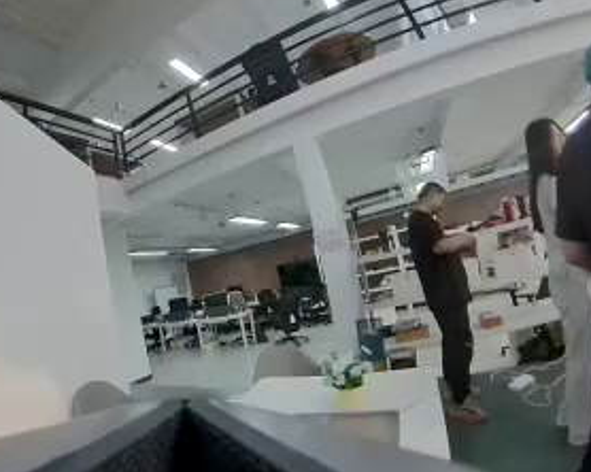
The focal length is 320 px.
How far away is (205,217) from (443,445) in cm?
513.7

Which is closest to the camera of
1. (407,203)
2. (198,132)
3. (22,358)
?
(22,358)

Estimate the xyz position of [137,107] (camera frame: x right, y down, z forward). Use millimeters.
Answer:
(-3302, -2912, 6194)

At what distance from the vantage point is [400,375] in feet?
3.816

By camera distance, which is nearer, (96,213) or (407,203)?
(96,213)

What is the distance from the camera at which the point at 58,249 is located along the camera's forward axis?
1301mm

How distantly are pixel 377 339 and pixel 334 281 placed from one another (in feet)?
1.985

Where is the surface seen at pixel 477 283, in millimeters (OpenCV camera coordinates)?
(1536, 378, 2718)

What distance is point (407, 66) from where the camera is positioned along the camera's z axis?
273.3 cm

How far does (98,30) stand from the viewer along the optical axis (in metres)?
4.133

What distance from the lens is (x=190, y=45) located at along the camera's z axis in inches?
219.45

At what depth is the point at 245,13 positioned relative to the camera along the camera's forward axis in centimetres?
527.6

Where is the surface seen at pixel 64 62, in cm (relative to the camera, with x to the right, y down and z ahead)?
(-393.4, -330.5, 442.6)

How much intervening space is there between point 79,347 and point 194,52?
6.280 metres

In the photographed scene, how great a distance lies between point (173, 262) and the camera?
6.487 m

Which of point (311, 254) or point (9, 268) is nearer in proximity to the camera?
point (9, 268)

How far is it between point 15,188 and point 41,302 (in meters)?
0.588

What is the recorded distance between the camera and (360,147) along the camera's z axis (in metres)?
4.285

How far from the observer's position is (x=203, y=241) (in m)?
6.511

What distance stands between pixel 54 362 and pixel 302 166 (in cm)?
259.3

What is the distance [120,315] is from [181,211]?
79.32 inches

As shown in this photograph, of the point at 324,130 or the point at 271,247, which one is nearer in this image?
the point at 324,130

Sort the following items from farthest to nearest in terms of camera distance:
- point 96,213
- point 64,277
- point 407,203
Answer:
point 407,203 → point 96,213 → point 64,277
